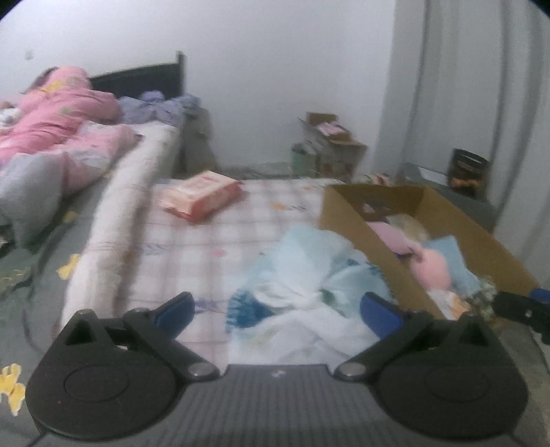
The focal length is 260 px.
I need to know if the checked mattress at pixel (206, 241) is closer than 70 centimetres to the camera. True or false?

True.

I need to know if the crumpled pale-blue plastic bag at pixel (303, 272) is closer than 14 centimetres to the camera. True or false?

False.

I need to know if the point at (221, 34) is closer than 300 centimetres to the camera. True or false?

True.

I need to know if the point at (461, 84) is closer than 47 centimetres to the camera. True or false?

False.

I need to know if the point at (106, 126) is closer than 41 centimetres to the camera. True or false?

False.

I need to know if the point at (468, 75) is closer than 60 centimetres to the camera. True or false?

False.

